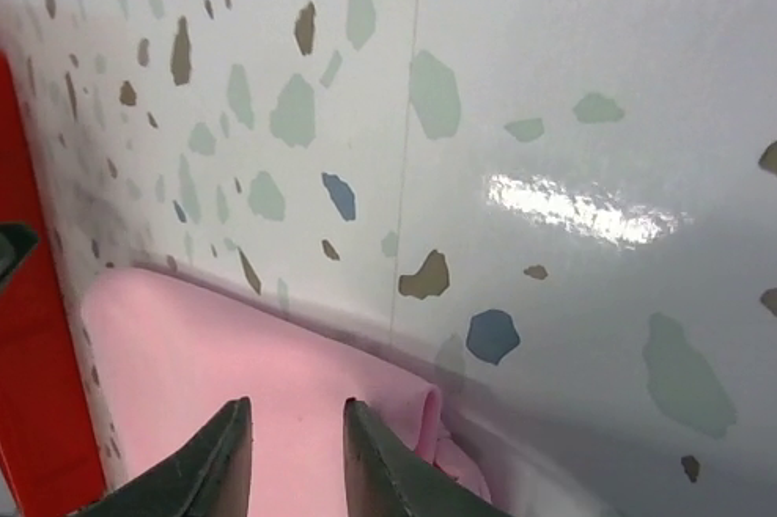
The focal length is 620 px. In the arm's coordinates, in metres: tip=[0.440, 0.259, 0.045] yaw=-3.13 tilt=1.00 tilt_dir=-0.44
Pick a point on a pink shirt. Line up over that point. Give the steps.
Pink shirt: pixel (178, 359)
Where the gripper would land: (391, 369)
Gap right in the picture ~ -0.137 m
Gap up in the picture ~ -0.063 m
Picture right, in the arm's axes = (cos(yaw), sin(yaw)) = (cos(-3.13), sin(-3.13)) = (-1.000, -0.012)
Picture up, in the arm's axes = (-sin(yaw), cos(yaw)) = (0.012, -1.000)
Move = gap right * picture right + gap up * picture up = -0.137 * (-1.000, -0.012) + (-0.063) * (0.012, -1.000) = (0.136, 0.065) m
Goal = tip + move = (0.440, 0.259) + (0.136, 0.065) = (0.576, 0.324) m
Length of the move = sqrt(0.136**2 + 0.065**2) = 0.151 m
Lined up already (within 0.02 m)? 0.151 >= 0.02, so no
